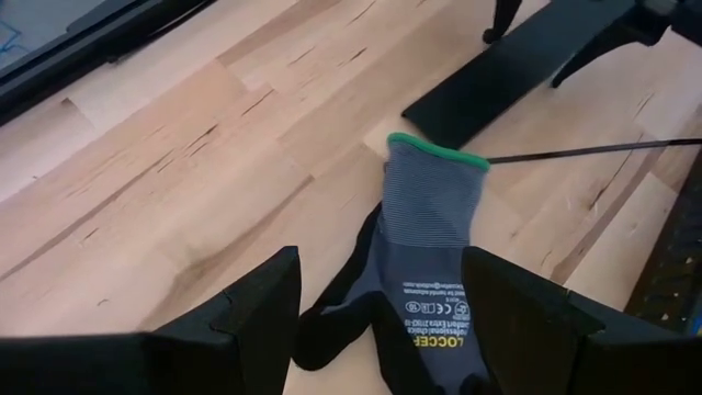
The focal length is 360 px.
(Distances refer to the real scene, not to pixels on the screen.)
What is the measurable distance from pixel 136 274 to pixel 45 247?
6.3 cm

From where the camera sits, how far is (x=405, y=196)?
0.23m

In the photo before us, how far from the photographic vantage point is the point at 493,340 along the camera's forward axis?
0.09 metres

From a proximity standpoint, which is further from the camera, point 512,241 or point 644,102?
point 644,102

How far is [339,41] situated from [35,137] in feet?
0.78

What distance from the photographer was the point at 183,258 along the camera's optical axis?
234 mm

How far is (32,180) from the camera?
0.24 meters

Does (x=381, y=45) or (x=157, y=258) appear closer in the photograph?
(x=157, y=258)

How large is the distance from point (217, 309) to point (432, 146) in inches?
7.55

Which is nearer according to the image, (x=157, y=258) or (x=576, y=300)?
(x=576, y=300)

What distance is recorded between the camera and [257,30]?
11.57 inches

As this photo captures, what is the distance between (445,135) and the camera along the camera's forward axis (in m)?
0.27

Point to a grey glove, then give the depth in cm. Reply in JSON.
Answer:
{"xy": [422, 257], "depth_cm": 23.4}

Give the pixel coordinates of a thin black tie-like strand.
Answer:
(593, 151)

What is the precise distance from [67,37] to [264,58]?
14.2 cm

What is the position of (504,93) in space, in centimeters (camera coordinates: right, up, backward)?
(12.1, 8.6, -28.5)

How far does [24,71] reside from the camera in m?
0.25

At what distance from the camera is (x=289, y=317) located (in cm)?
8.8

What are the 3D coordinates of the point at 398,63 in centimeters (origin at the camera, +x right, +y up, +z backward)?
(3.7, 11.4, -29.4)
